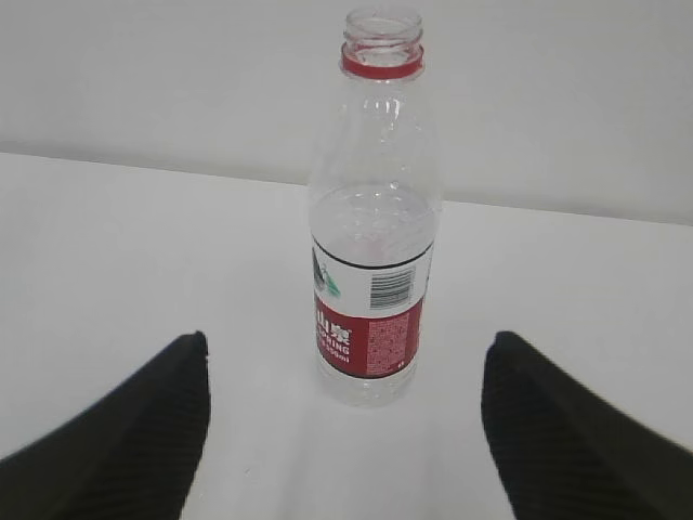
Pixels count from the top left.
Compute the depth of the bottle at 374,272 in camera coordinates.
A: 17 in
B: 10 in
B
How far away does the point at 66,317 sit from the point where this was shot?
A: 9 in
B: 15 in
B
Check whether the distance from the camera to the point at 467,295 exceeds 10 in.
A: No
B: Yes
B
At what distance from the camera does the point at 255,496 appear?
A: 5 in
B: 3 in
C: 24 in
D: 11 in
D
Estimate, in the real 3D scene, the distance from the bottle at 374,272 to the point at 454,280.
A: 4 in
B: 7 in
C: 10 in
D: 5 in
B
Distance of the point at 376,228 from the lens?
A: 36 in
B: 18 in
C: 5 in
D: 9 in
D
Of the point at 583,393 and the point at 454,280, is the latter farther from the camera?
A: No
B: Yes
B
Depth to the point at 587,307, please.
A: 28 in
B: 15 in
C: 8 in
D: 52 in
B
